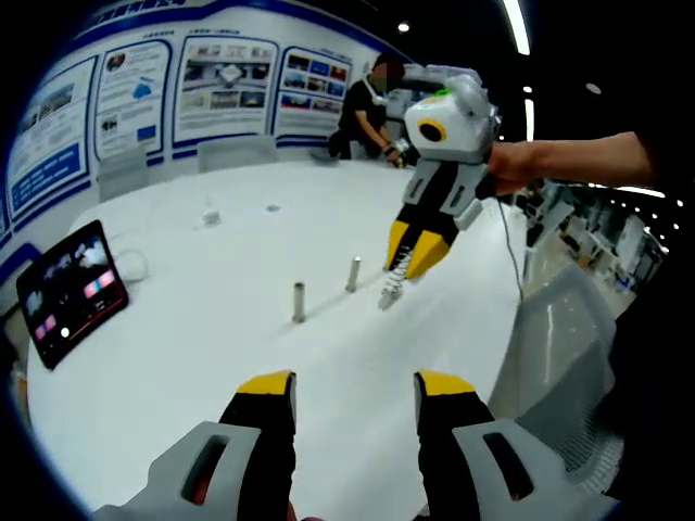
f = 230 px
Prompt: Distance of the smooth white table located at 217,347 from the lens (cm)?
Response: 22 cm

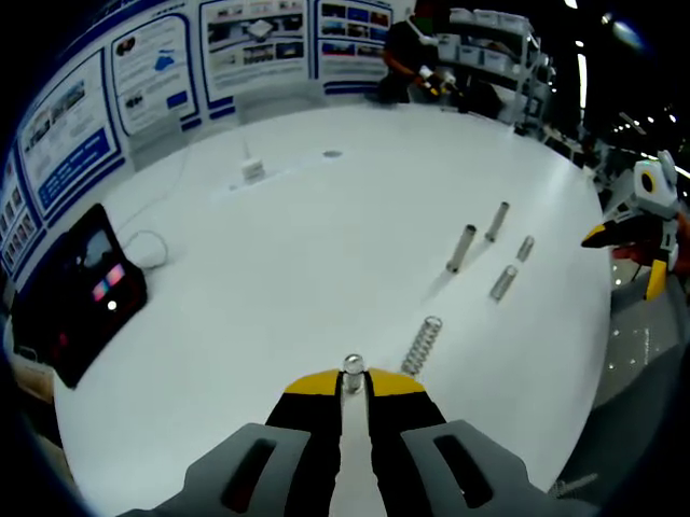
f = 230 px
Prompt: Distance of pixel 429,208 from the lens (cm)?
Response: 30 cm

